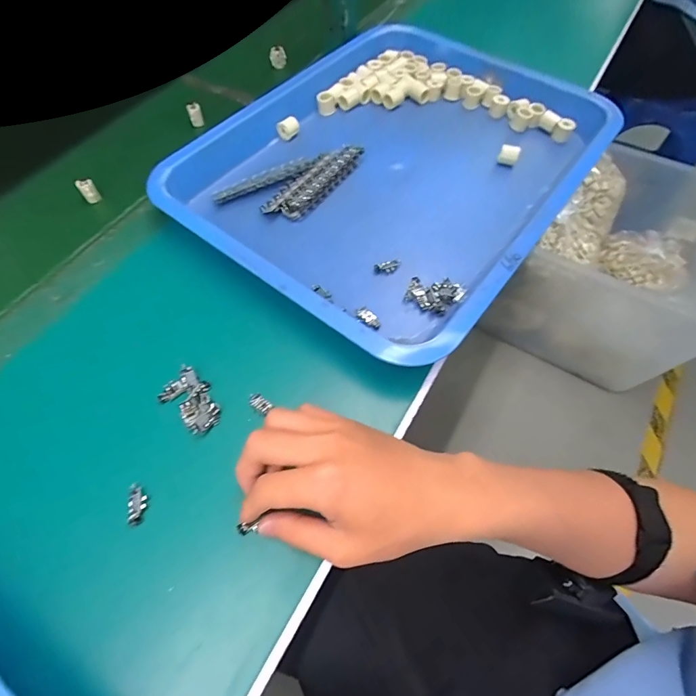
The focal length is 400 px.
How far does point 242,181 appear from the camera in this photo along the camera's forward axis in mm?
424

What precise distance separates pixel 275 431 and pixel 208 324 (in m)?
0.163

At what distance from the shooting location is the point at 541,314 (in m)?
1.041

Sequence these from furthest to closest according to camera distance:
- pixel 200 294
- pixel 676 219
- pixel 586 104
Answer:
pixel 676 219 → pixel 586 104 → pixel 200 294

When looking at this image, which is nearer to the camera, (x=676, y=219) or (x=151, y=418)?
(x=151, y=418)

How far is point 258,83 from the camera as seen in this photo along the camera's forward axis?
57.7cm

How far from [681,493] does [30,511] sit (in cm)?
47.8

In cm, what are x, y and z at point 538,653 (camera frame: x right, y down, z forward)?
(14.8, 23.7, 30.9)

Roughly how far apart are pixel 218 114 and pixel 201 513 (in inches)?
18.74

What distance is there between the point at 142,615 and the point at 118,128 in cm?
51.8

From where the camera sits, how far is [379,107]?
503 mm

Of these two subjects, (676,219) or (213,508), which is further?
(676,219)

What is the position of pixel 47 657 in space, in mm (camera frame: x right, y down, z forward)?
(-179, 184, 236)

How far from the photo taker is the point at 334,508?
0.732 feet

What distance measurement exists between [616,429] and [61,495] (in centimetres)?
120.5

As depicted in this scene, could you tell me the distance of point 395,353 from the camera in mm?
299

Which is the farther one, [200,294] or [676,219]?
[676,219]

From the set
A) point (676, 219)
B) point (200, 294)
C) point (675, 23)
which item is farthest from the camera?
point (676, 219)

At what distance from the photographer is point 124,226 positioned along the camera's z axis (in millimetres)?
411

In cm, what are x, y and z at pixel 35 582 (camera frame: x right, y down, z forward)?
(-20.0, 15.0, 25.5)

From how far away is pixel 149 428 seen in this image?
1.102 feet

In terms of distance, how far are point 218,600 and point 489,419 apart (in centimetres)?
92.6

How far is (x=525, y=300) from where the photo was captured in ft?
3.394
